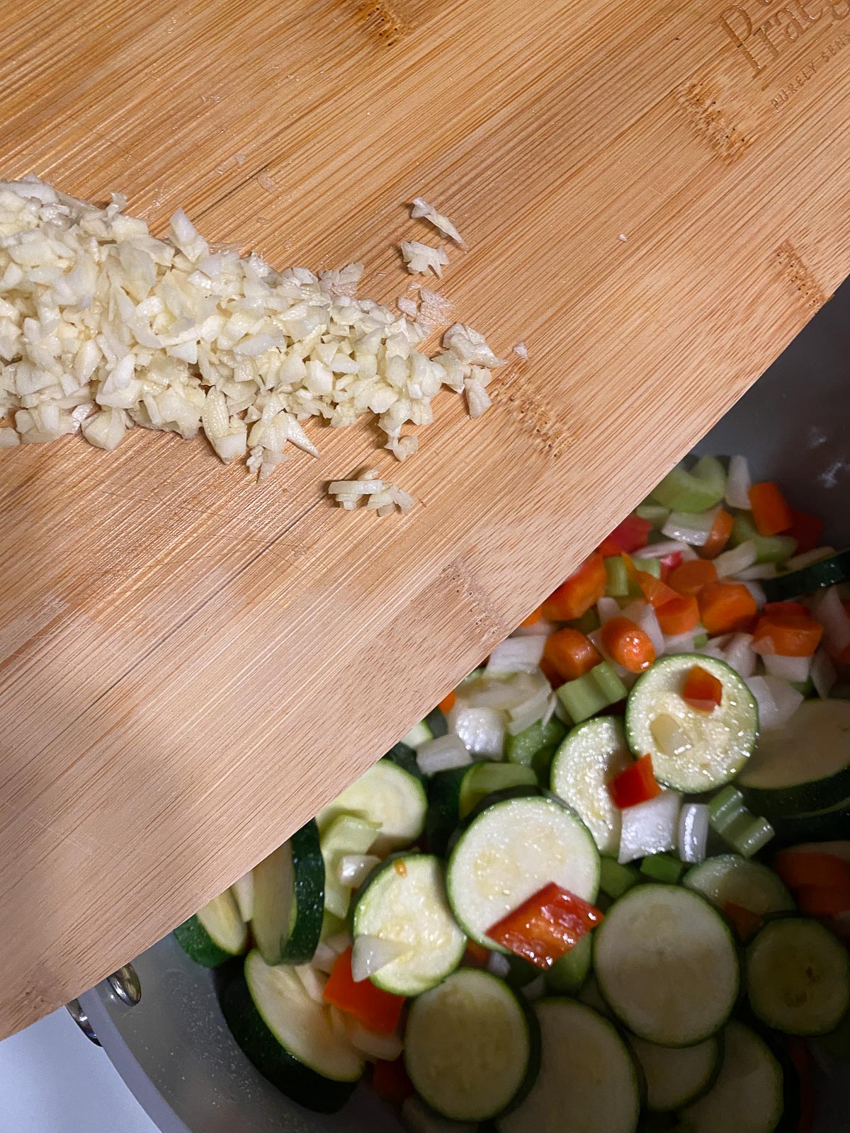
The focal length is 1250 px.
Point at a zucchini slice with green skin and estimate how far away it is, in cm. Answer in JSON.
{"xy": [290, 1037], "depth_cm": 34.5}
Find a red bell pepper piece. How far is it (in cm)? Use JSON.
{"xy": [545, 926], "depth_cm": 36.2}
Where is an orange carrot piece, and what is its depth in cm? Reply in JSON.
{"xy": [787, 634], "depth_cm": 40.1}
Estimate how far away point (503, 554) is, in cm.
30.7
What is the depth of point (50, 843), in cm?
28.2
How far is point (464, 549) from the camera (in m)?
0.305
